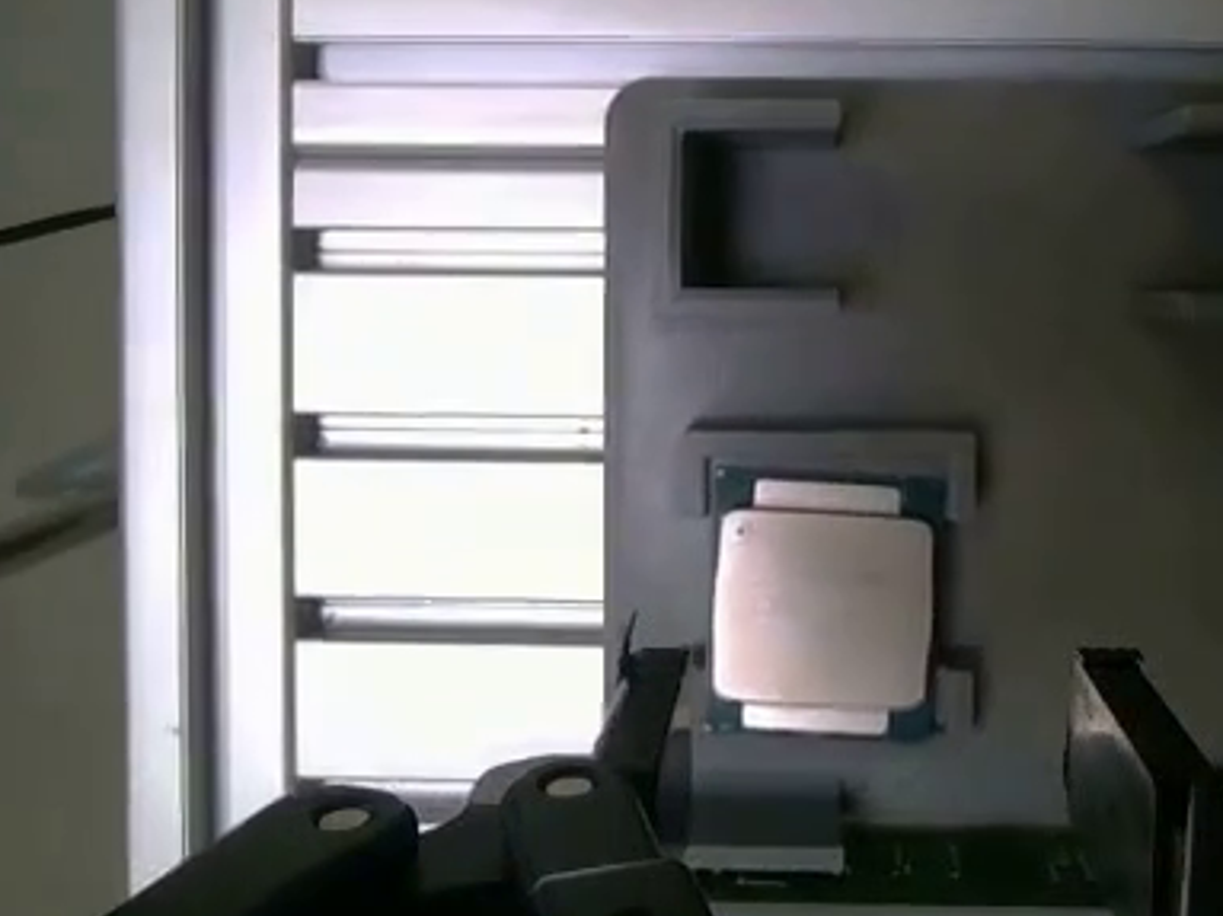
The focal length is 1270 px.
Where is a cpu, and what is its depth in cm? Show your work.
Location: (822, 611)
Opposite edges: (817, 733), (830, 484)
Size in the image = √((830 − 817)² + (733 − 484)²) = 249 px
Real size ≈ 4.9 cm
Distance from the camera = focal length × real size ÷ size in the image = 1270 × 4.9 ÷ 249 = 25.0 cm
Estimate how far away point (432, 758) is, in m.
0.272
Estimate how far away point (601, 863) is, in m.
0.101
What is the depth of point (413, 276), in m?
0.268
